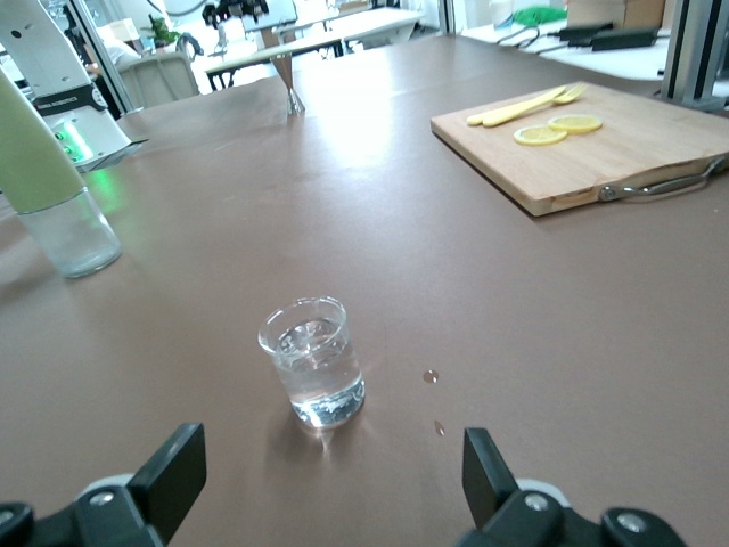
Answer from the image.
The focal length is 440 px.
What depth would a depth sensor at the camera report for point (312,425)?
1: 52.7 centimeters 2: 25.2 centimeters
2
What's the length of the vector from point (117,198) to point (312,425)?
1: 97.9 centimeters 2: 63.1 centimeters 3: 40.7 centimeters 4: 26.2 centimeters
2
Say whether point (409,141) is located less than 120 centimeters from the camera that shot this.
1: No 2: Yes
2
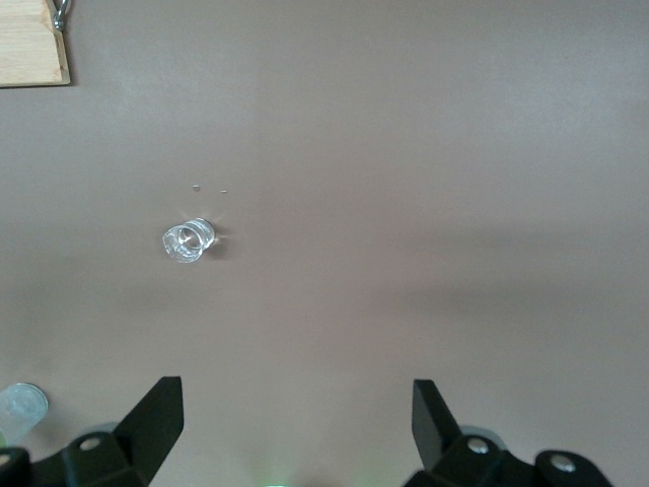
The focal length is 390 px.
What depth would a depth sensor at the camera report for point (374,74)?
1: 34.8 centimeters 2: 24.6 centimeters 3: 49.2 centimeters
3
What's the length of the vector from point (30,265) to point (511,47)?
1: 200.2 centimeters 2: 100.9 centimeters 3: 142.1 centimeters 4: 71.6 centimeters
4
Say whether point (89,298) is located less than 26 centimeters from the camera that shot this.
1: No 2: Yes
1
